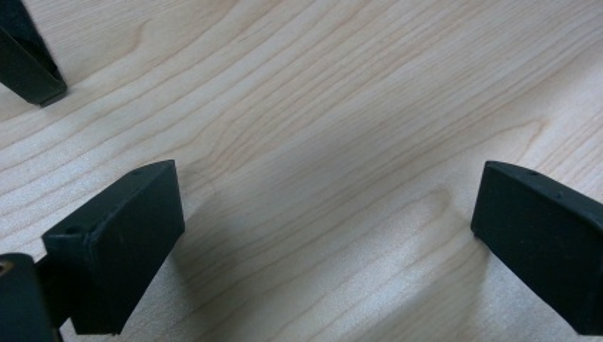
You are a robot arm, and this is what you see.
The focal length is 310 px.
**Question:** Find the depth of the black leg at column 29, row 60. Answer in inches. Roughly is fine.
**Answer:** 4

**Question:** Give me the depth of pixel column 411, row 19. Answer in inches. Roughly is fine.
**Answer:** 5

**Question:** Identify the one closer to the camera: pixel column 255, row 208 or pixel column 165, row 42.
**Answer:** pixel column 255, row 208

